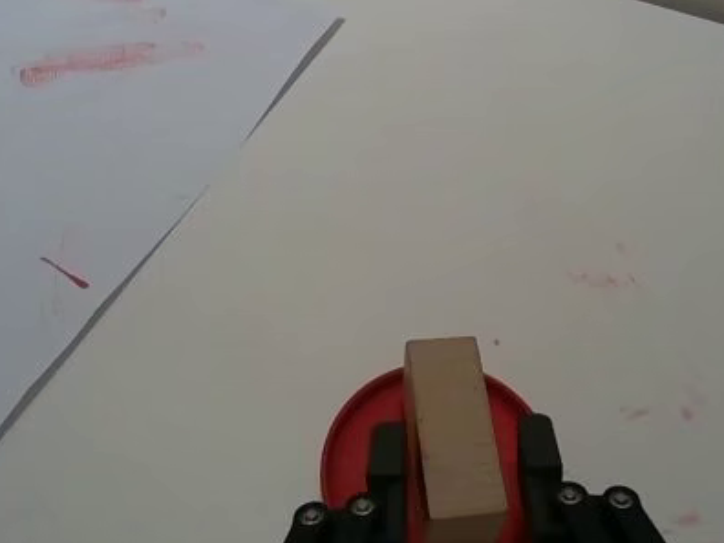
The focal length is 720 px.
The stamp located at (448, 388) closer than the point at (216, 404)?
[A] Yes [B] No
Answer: A
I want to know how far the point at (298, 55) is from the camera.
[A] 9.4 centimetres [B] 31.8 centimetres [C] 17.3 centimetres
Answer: B
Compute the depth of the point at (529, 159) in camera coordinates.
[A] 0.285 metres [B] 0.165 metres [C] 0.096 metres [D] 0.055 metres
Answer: A
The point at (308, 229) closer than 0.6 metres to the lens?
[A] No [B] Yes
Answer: B
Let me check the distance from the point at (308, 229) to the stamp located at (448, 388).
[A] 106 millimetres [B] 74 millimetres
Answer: A
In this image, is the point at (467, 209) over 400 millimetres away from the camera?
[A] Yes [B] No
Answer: B
